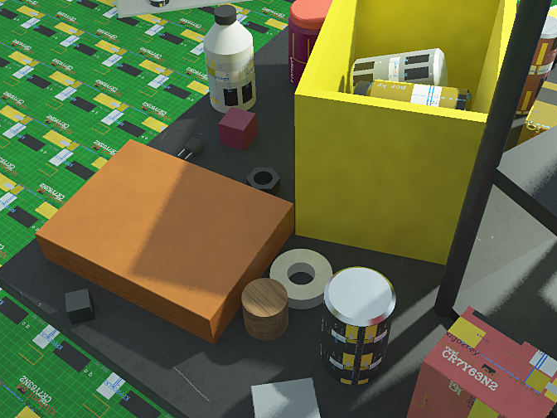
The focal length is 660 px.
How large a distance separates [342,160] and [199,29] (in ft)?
7.002

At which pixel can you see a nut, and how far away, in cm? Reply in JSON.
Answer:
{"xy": [264, 177], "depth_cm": 86.9}

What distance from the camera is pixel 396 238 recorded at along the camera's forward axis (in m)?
0.767

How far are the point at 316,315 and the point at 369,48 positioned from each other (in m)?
0.404

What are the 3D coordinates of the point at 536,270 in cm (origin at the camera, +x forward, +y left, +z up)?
(74.9, -28.9, -6.9)

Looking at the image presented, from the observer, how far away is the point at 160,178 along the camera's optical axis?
2.671 ft

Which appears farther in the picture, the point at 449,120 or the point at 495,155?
the point at 449,120

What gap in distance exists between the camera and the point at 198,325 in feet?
2.295

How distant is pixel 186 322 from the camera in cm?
70.9

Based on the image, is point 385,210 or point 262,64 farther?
point 262,64

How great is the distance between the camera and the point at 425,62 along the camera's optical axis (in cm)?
80.0

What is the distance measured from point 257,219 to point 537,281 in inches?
12.59

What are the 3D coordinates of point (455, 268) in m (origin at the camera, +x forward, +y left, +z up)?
(0.664, -0.177, -0.059)

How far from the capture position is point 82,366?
167.6 centimetres

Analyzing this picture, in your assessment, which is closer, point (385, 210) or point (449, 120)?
point (449, 120)

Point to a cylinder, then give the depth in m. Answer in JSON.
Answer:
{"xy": [265, 308], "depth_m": 0.686}

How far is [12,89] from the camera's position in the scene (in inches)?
96.60

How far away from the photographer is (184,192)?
0.797m

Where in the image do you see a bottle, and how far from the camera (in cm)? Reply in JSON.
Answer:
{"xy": [230, 62], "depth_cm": 90.0}

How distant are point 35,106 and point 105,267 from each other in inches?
72.98
